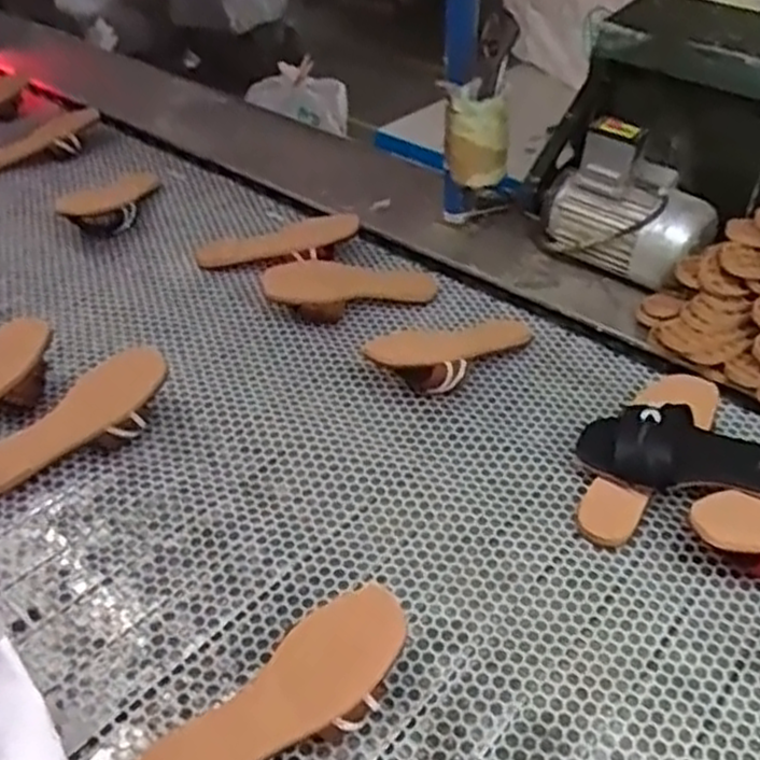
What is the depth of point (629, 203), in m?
1.062
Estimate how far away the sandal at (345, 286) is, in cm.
116.5
